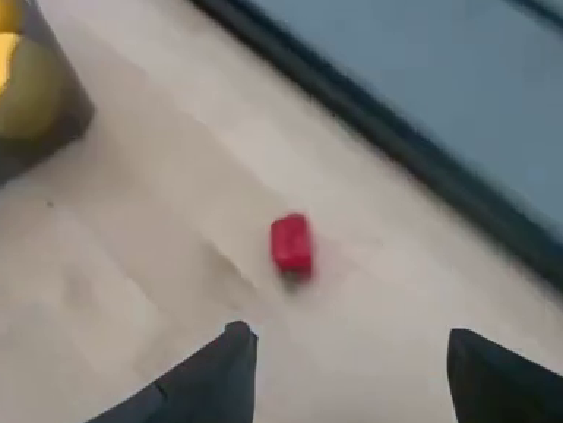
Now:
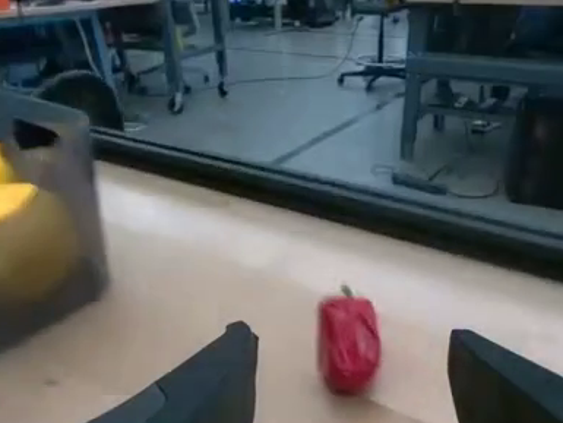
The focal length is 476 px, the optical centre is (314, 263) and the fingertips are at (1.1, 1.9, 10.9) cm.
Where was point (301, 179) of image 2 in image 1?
[285, 47]
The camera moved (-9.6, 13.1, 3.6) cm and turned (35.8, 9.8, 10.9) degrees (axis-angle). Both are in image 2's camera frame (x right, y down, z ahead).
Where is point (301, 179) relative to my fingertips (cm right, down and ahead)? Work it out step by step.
Match in image 1: (285, 47)
Lens distortion: small
With the camera's turn undone = (285, 47) rotated by (-35.8, -9.8, -10.9) degrees = (193, 373)
Parallax in y = 373 - 179 = 194 px
Pixels from centre = 373 - 263 = 110 px
Depth = (focal length × move down - pixels from centre × move ahead) / parallax = (476 × 13.1 - 110 × 3.6) / 194 = (6235.6 - 396) / 194 = 5839.6 / 194 = 30.1 cm
Right of the camera = (x - centre x) × depth / focal length = (301 - 314) × 30.1 / 476 = -0.8 cm
Down from the camera = (y - centre y) × depth / focal length = (179 - 263) × 30.1 / 476 = -5.3 cm
From the fingertips = (right, down, depth) - fingertips = (-0.8, -5.3, 30.1) - (1.1, 1.9, 10.9) = (-1.9, -7.2, 19.2) cm
Between the fingers? no
